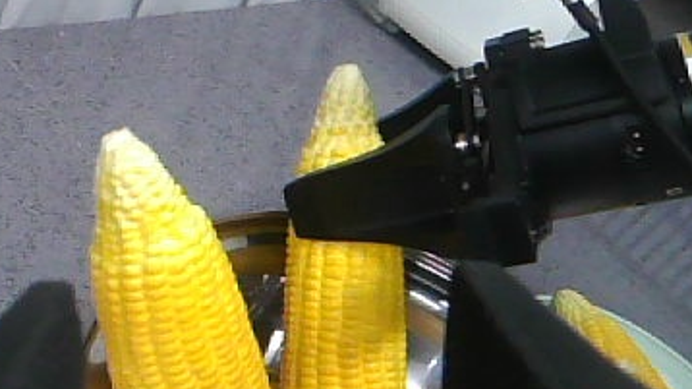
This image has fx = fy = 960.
How far left or right of the fingertips is the corn at pixel <188, 372>? Reply in plain English.
Answer: 1.9 cm to the left or so.
would 30 cm of forward travel leave the gripper short of the corn at pixel <188, 372>
Answer: No
